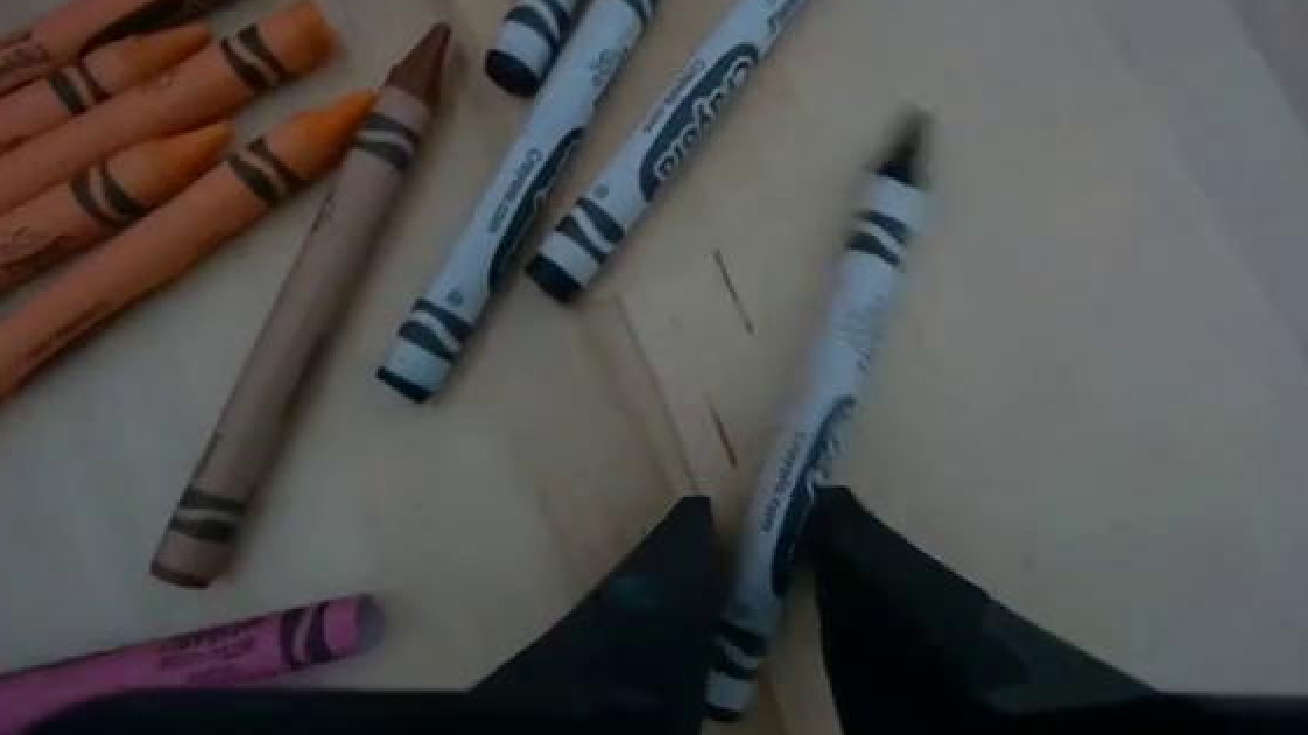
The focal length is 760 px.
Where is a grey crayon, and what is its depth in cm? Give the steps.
Pixel: (894, 206)
Opposite edges: (710, 714), (927, 115)
Size in the image = sqrt((927 - 710)**2 + (714 - 115)**2) = 637 px
True size ~ 9.0 cm
Distance from the camera = focal length * true size / size in the image = 760 * 9.0 / 637 = 10.7 cm
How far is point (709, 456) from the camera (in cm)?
10.6
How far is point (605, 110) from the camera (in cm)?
11.2
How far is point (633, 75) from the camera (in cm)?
11.3
